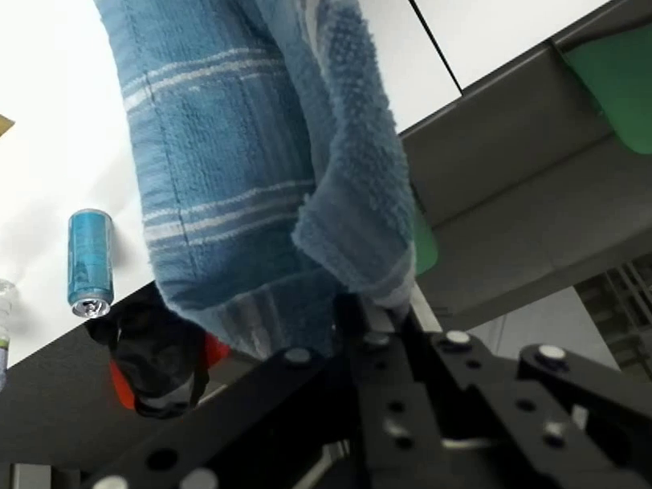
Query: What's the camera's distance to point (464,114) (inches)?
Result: 56 inches
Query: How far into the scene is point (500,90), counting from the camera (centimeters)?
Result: 137 centimeters
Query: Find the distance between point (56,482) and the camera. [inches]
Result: 171 inches
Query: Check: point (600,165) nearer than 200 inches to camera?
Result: yes
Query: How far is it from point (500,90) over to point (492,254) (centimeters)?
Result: 56 centimeters
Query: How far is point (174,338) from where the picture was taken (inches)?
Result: 52 inches
